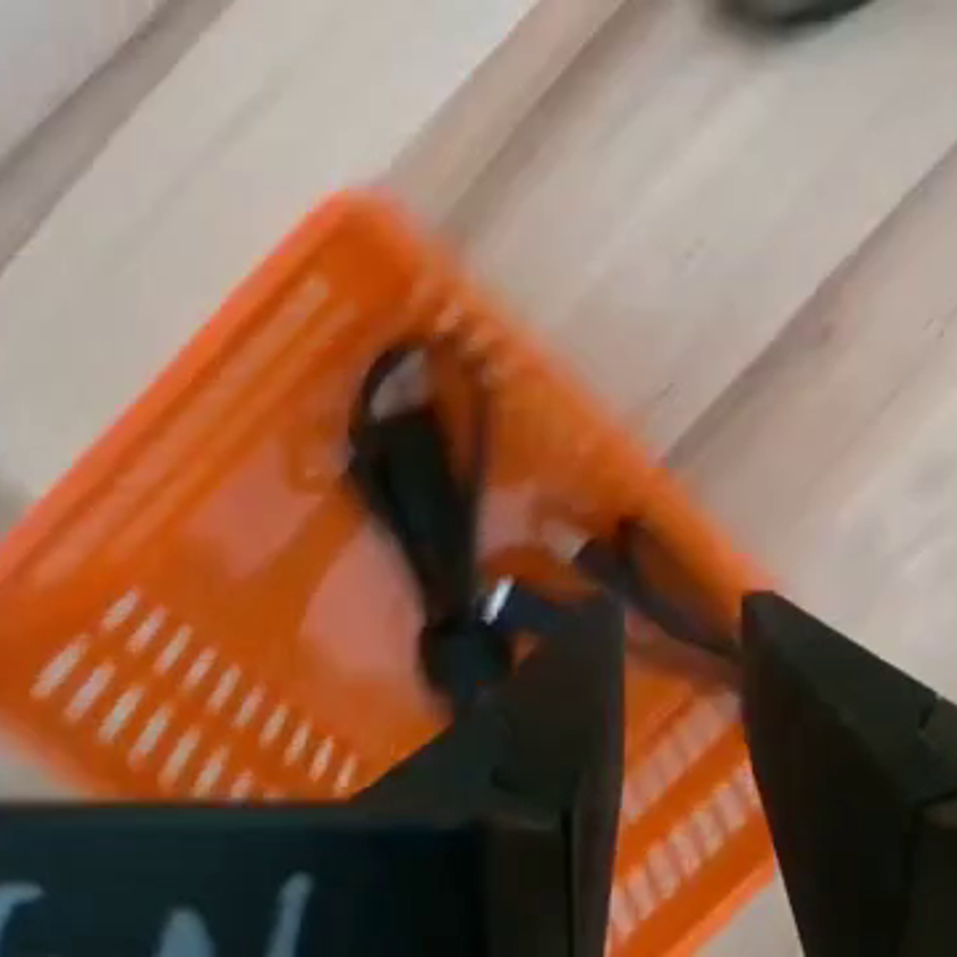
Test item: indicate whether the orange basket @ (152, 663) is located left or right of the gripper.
left

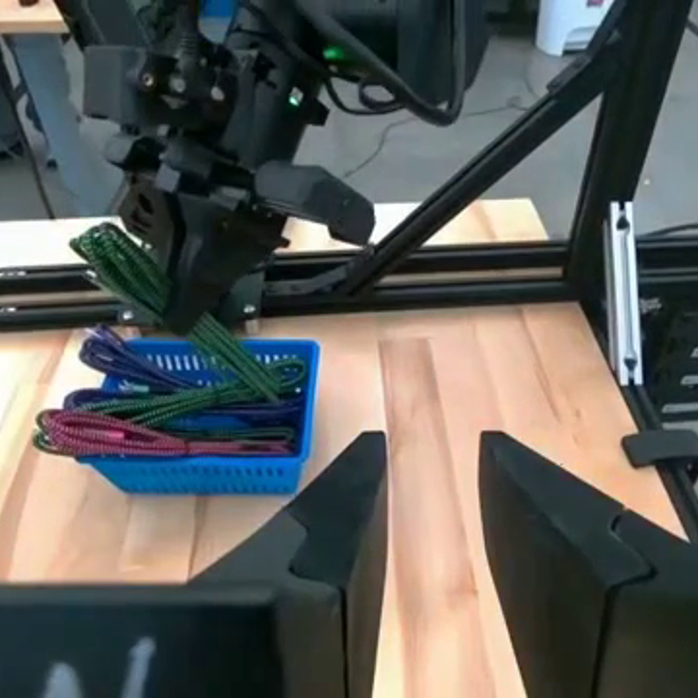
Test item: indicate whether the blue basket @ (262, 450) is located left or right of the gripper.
left

